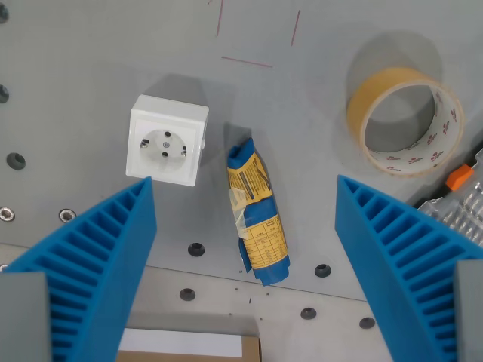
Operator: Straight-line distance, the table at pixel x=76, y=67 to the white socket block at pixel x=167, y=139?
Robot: Around 10.1cm, point to point.
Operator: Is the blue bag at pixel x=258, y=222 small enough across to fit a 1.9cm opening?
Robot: No
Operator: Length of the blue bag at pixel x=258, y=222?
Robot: Probably 15.0cm.
